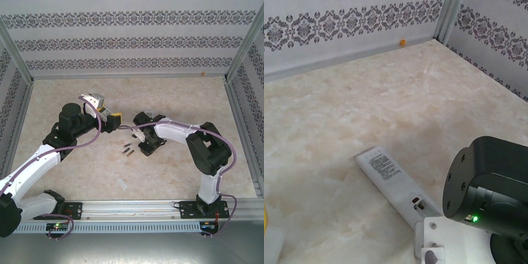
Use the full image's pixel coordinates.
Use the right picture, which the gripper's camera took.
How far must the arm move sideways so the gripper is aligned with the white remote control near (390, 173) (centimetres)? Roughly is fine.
Left: 2 centimetres
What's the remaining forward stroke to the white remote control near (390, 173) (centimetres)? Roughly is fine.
Around 26 centimetres
